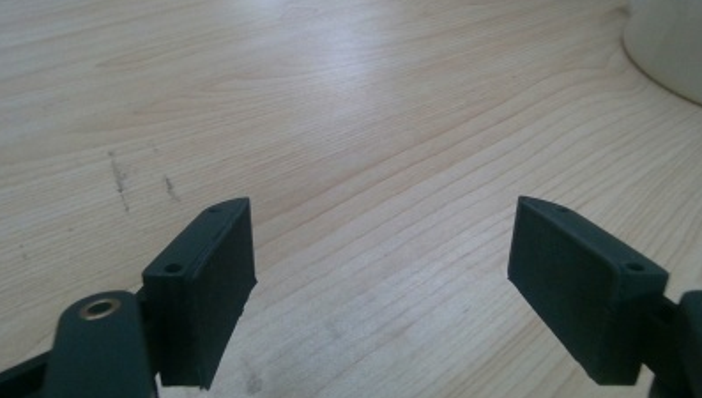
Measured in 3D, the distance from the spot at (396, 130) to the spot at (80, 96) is 19 cm.
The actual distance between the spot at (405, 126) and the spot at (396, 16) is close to 12 cm.
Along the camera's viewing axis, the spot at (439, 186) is 20 cm out.
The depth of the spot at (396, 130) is 22 cm.
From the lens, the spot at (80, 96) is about 22 cm away.
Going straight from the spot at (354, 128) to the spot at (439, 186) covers 6 cm.
